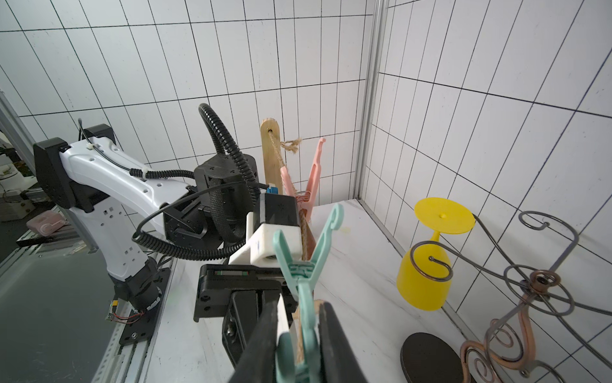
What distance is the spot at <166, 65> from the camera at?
Somewhere near 57.7 cm.
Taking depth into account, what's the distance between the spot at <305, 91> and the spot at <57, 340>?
roughly 91.4 cm
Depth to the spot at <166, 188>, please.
Its depth is about 31.0 cm.
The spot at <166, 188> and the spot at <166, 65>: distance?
It comes to 45.0 cm.
